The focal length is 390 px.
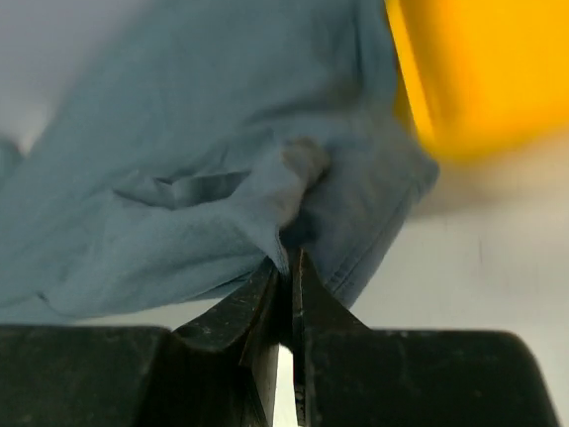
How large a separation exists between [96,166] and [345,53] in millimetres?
349

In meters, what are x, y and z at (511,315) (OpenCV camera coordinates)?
(0.166, 0.075, 0.275)

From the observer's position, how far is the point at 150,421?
0.03 m

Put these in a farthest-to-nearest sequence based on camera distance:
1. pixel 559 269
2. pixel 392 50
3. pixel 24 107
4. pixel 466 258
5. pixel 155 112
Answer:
1. pixel 24 107
2. pixel 155 112
3. pixel 392 50
4. pixel 466 258
5. pixel 559 269

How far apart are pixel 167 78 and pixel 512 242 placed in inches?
16.73

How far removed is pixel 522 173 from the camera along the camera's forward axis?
29.6cm

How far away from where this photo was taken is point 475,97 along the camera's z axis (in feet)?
1.08

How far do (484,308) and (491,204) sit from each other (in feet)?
0.27

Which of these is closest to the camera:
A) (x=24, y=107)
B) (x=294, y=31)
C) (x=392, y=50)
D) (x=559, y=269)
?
(x=559, y=269)

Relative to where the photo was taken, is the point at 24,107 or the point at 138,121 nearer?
the point at 138,121

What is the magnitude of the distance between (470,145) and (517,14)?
14.2cm

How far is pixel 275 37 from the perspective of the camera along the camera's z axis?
42.0cm

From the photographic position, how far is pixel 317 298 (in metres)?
0.10

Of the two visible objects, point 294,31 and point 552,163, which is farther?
point 294,31

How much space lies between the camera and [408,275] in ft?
1.05

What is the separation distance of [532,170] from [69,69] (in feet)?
1.96

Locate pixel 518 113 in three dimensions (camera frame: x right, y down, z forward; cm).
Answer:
(16.8, -7.2, 27.1)

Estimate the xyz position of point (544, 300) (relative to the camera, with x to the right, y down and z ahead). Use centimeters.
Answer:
(18.6, 6.2, 26.7)

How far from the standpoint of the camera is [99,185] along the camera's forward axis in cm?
50.0

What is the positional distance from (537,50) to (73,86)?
0.61 meters

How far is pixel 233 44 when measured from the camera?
449mm

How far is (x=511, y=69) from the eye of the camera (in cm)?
32.1
